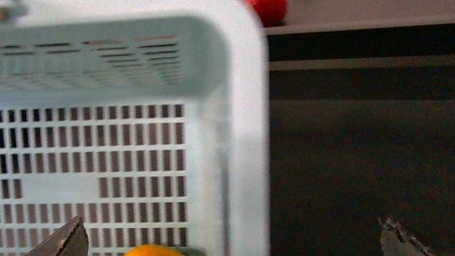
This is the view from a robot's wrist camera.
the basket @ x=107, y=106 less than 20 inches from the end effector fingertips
yes
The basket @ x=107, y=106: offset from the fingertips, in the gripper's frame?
left: 4.0 inches / down: 3.3 inches / forward: 10.6 inches
